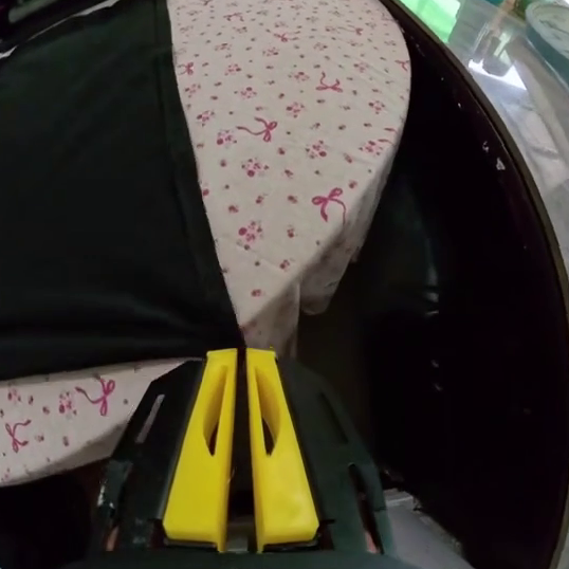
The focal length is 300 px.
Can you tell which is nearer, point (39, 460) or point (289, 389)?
point (289, 389)

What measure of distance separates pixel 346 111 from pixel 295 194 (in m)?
0.101

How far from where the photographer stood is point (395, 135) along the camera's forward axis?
230mm

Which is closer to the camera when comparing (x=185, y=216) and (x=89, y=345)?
(x=89, y=345)

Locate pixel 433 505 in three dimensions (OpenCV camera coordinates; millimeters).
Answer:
(340, 434, 470)

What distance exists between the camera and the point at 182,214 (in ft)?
0.635

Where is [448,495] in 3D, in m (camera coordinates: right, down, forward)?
(0.342, 0.377, 0.431)

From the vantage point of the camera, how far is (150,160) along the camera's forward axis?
0.677 feet

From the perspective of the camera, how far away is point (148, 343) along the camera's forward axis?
0.536 feet

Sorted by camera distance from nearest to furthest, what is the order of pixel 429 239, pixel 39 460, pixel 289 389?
pixel 289 389, pixel 39 460, pixel 429 239

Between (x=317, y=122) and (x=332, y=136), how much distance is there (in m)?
0.019

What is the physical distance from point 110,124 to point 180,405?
260 millimetres

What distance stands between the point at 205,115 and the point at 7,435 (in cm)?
30.0

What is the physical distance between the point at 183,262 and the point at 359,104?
203 mm

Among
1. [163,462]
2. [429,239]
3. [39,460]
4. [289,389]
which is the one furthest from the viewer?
[429,239]

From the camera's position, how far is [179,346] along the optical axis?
16.6 centimetres

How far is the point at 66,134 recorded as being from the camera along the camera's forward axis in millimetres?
218

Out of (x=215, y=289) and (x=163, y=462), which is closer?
(x=163, y=462)

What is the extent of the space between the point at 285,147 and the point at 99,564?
0.244 m

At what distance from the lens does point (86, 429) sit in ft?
0.479

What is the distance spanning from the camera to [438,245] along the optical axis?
1.861 feet

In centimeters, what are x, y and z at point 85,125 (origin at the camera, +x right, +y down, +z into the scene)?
(-17.4, -16.1, 22.1)

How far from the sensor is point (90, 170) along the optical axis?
7.99 inches
